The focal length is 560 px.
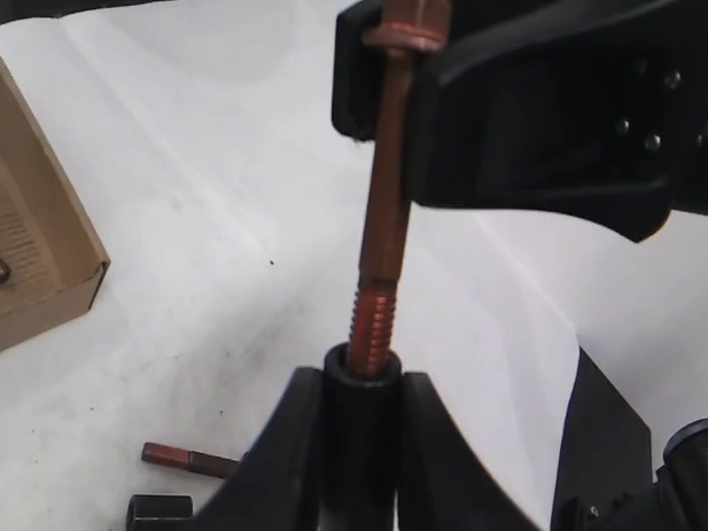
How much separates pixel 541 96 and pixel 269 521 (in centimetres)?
8.0

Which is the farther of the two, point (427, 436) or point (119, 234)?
point (119, 234)

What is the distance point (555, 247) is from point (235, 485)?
0.57 meters

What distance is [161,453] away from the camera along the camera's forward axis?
29.6 centimetres

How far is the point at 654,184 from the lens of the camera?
0.384 ft

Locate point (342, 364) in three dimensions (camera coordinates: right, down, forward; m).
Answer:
(-0.002, 0.019, 0.111)

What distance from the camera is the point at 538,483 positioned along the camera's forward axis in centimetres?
45.1

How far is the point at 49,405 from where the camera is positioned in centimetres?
28.9

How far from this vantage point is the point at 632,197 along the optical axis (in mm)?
119

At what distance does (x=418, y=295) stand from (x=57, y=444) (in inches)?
12.16

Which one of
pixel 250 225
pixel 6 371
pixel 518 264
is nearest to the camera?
pixel 6 371

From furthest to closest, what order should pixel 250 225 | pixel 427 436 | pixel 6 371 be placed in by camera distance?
pixel 250 225 → pixel 6 371 → pixel 427 436

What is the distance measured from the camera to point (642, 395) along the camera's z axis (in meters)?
0.61

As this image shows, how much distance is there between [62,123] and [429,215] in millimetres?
357

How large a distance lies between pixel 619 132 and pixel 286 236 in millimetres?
352

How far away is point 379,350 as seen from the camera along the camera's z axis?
0.11 m

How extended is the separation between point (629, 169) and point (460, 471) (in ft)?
0.24

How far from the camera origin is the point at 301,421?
0.10m

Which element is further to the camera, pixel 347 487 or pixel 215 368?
pixel 215 368

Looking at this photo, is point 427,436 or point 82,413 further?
point 82,413

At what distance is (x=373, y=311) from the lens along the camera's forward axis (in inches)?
4.08

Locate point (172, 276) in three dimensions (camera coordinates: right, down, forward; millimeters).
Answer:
(-119, 7, 375)

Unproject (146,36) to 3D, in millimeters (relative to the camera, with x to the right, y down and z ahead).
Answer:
(-181, -200, 491)
